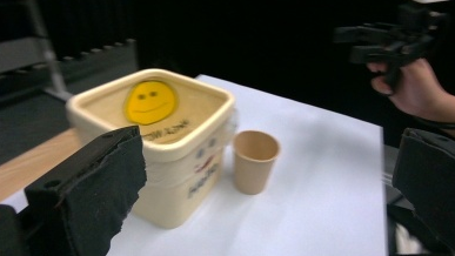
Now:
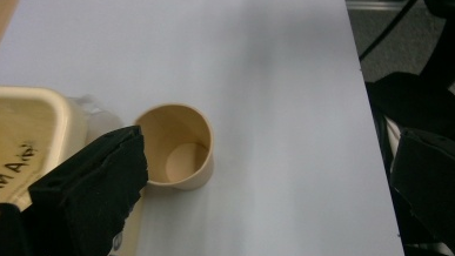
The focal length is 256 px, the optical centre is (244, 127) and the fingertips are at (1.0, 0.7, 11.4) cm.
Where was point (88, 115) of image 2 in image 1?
[227, 118]
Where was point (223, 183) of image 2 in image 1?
[267, 199]
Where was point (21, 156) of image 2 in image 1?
[175, 127]
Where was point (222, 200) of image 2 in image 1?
[262, 208]
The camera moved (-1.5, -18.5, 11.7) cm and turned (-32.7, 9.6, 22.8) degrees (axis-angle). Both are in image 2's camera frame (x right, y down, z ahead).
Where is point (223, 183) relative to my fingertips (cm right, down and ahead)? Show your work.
Match in image 1: (267, 199)
Lens distortion: small
Without the rotation = (267, 199) rotated by (32.7, -9.6, -22.8) degrees = (221, 46)
Disparity in y = 46 - 183 = -137 px
Pixels from centre = 46 - 127 = -81 px
Depth = (focal length * move down - pixels from centre * move ahead) / disparity = (256 * (-18.5) - (-81) * 11.7) / (-137) = (-4736 - (-947.7)) / (-137) = -3788.3 / (-137) = 27.7 cm
Right of the camera ≈ -2.2 cm
Down from the camera ≈ 6.2 cm
Offset = (right, down, depth) - fingertips = (-2.2, 6.2, 27.7) - (1.0, 0.7, 11.4) = (-3.2, 5.5, 16.3) cm
Between the fingers? no
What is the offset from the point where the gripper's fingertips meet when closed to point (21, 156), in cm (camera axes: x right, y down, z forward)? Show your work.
Match in image 1: (175, 127)
Lens distortion: small
Without the rotation = (175, 127) rotated by (32.7, -9.6, -22.8) degrees = (85, 8)
Disparity in y = 8 - 156 = -148 px
Pixels from centre = 8 - 127 = -119 px
Depth = (focal length * move down - pixels from centre * move ahead) / disparity = (256 * (-18.5) - (-119) * 11.7) / (-148) = (-4736 - (-1392.3)) / (-148) = -3343.7 / (-148) = 22.6 cm
Right of the camera ≈ -19.9 cm
Down from the camera ≈ 2.7 cm
Offset = (right, down, depth) - fingertips = (-19.9, 2.7, 22.6) - (1.0, 0.7, 11.4) = (-20.9, 2.0, 11.2) cm
Between the fingers? no
